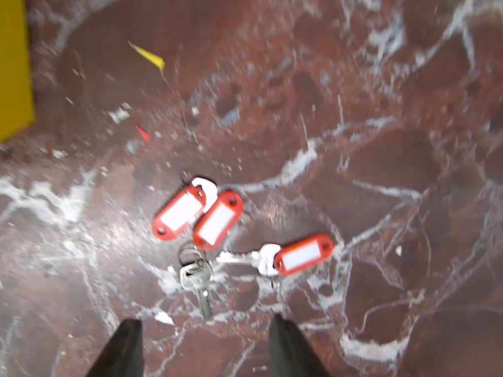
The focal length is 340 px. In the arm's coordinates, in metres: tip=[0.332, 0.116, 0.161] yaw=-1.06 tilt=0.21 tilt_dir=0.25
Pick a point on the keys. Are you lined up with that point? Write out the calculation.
Keys: at (217, 222)
Going straight down, the gripper lands at: (194, 155)
Error right in the image ≈ 0.017 m
Error up in the image ≈ -0.049 m
Image right, in the arm's axes = (cos(yaw), sin(yaw)) = (cos(-1.06), sin(-1.06)) = (0.489, -0.872)
Image up, in the arm's axes = (-sin(yaw), cos(yaw)) = (0.872, 0.489)
Move = error right × image right + error up × image up = 0.017 × (0.489, -0.872) + (-0.049) × (0.872, 0.489) = (-0.034, -0.039) m
Target = tip + move = (0.332, 0.116) + (-0.034, -0.039) = (0.298, 0.077) m
Distance to move = √((-0.034)² + (-0.039)²) = 0.052 m
Lined up (within 0.02 m)? 0.052 ≥ 0.02, so no
